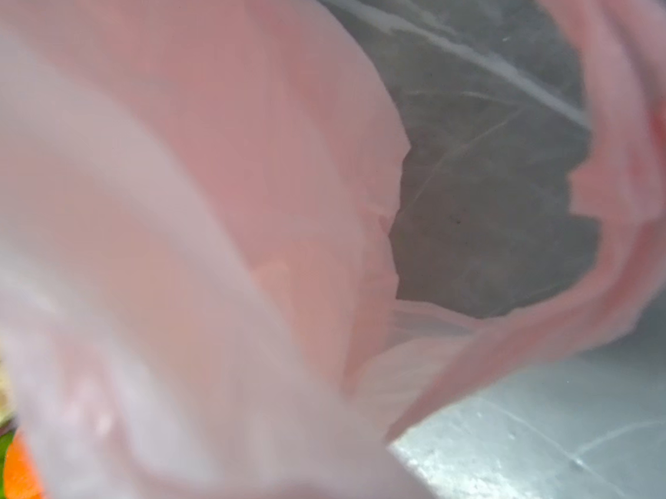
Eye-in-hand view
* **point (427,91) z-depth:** 13.0 cm
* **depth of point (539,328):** 12.6 cm
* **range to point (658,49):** 11.0 cm
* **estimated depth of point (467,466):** 13.8 cm
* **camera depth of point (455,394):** 13.6 cm
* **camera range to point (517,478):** 13.3 cm
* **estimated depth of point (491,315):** 13.0 cm
